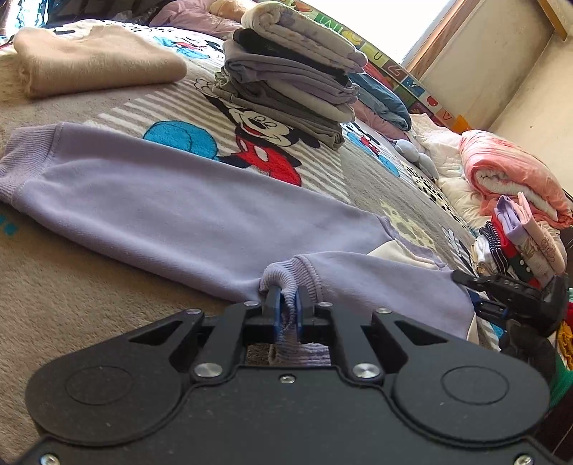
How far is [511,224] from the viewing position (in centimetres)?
47.1

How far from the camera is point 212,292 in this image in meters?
0.141

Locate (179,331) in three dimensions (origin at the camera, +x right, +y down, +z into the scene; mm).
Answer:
(-35, 33, 77)

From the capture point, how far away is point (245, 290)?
145mm

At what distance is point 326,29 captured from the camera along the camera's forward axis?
14.52 inches

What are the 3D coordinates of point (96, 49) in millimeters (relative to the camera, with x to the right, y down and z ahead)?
(-239, -226, 209)

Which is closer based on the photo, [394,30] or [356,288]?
[356,288]

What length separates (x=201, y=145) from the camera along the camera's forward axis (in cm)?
24.6

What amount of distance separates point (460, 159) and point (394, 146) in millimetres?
413

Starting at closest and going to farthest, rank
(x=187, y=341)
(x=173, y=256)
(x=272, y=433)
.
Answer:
(x=272, y=433) < (x=187, y=341) < (x=173, y=256)

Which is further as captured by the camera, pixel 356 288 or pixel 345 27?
pixel 345 27

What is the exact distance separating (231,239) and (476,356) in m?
0.157

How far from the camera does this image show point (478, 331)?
317 millimetres

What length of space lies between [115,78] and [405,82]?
1.730 m

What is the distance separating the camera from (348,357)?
65 mm

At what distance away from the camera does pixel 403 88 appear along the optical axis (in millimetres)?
1455

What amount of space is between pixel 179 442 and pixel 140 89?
366 mm

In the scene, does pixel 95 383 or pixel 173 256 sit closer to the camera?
pixel 95 383

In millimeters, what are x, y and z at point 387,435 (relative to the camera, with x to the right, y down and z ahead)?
(20, 41, 38)

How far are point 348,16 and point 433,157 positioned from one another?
108.1cm

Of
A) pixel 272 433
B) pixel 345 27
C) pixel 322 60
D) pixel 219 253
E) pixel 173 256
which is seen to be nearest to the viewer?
pixel 272 433

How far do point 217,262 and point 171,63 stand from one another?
31.5 cm

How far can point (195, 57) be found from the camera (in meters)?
0.517
